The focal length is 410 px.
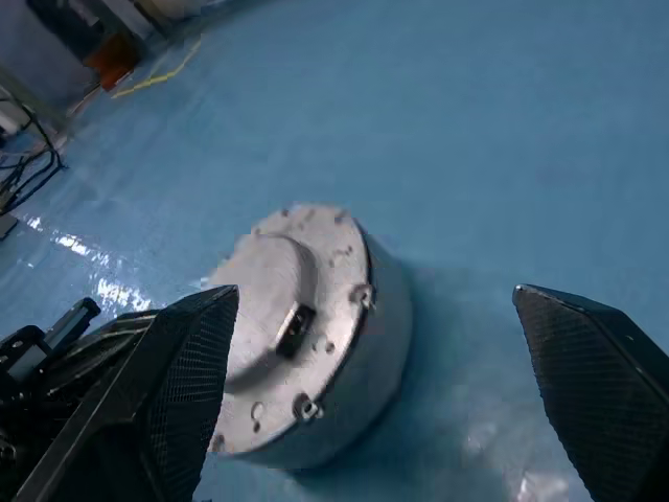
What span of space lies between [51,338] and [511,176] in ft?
0.66

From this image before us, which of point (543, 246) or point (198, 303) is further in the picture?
point (543, 246)

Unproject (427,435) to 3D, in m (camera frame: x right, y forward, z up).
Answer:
(0.030, 0.129, -0.058)

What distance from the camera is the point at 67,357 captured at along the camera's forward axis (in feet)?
0.54

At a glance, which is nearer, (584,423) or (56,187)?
(584,423)

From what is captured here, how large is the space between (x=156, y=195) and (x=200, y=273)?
165mm

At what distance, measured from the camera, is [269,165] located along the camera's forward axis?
0.928ft

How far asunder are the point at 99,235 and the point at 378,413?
0.39 metres

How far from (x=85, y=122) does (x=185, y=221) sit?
2.245 ft

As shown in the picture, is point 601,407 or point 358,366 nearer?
point 601,407

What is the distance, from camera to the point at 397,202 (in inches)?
7.47

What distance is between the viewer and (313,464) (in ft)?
0.45

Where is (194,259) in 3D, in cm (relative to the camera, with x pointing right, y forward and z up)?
(-9.2, 28.0, -0.6)

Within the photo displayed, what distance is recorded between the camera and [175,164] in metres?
0.40

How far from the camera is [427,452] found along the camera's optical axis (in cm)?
12.7

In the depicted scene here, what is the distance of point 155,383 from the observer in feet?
0.20

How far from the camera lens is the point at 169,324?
0.248ft

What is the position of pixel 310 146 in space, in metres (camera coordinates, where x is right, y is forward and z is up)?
(-0.013, 0.262, 0.066)

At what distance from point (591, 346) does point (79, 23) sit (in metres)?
1.13

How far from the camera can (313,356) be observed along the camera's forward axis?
0.12m

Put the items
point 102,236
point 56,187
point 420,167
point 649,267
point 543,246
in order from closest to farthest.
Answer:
point 649,267 < point 543,246 < point 420,167 < point 102,236 < point 56,187

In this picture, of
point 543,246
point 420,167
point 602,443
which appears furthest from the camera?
point 420,167
